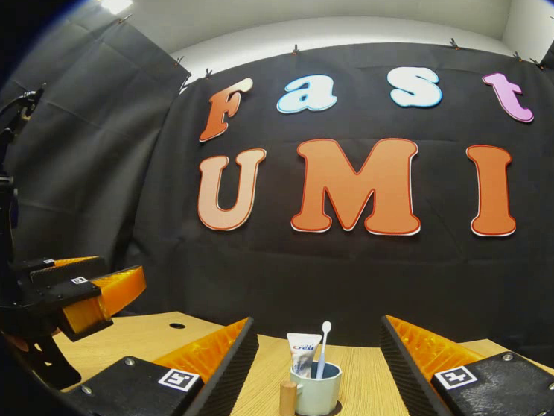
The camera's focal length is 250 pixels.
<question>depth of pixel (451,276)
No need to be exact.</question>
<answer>48 centimeters</answer>
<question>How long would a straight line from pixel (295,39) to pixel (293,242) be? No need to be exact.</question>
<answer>119 centimeters</answer>
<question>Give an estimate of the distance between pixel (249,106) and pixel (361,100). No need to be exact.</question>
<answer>45 centimeters</answer>
